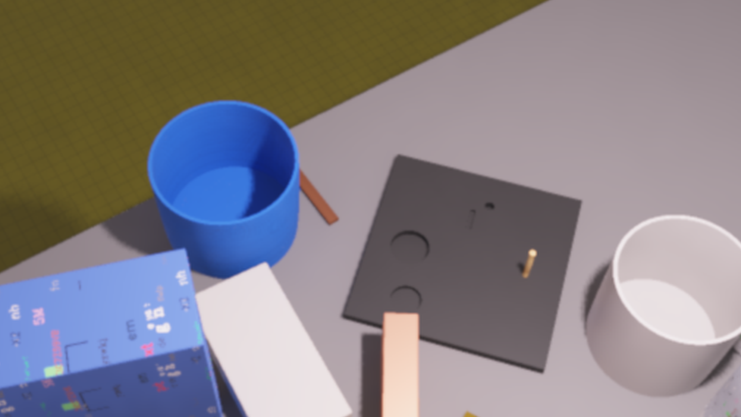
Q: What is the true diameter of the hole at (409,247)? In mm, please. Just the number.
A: 38
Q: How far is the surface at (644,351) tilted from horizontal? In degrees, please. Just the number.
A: 90
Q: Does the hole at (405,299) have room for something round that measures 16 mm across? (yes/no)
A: Yes
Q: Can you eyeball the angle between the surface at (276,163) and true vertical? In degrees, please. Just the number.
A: 2
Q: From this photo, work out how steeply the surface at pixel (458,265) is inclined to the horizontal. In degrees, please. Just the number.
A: 0
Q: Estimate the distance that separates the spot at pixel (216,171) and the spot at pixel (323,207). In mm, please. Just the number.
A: 117
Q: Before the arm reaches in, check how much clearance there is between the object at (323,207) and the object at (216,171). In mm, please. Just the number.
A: 12
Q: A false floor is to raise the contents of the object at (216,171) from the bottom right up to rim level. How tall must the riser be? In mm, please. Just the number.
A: 100
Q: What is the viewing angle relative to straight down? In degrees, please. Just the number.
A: 32
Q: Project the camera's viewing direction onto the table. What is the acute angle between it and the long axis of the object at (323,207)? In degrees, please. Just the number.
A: 38
